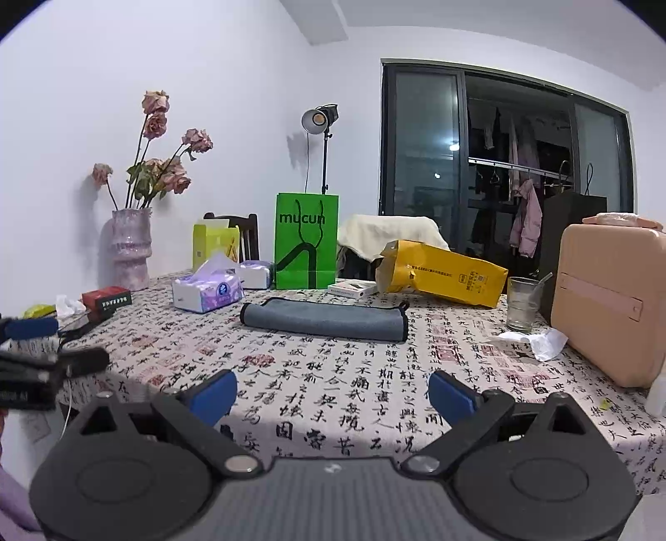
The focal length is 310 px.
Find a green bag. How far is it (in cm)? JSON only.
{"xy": [306, 218], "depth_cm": 83.8}
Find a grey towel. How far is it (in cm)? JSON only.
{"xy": [278, 314], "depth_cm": 53.5}
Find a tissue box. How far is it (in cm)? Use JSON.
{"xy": [195, 294], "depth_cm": 59.6}
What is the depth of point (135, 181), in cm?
67.7
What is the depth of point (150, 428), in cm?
7.3
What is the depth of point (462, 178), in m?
2.13
